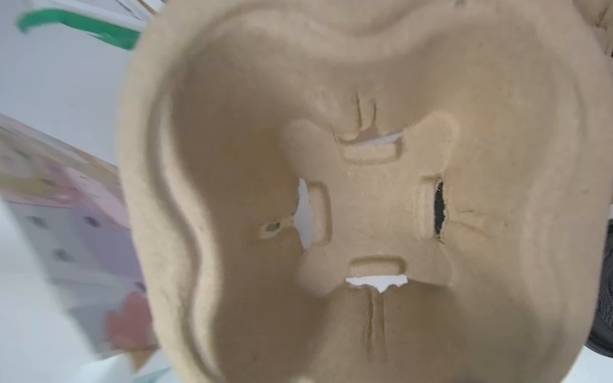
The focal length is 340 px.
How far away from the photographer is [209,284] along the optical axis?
3.02 inches

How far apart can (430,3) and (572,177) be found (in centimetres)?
4.6

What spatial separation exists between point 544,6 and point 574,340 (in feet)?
0.217

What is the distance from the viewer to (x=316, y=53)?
0.071 metres

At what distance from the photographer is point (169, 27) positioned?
2.71 inches

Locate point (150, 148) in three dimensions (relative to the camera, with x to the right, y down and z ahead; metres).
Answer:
(-0.029, -0.007, 0.071)

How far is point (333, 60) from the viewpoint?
7.1cm

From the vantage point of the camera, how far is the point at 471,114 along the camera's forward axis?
0.088 meters

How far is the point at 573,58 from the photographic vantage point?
65 millimetres

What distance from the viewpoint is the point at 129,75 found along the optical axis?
0.070 m

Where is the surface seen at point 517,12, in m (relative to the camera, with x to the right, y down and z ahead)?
(0.041, -0.032, 0.065)

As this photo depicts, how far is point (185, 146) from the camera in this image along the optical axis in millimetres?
75

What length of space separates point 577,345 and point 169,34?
0.339 feet

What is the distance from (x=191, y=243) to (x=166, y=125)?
23 mm

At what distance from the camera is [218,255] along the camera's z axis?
0.078m

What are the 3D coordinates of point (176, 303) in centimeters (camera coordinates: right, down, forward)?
(-2.7, 2.3, 7.4)

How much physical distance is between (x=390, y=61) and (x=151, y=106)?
4.7cm
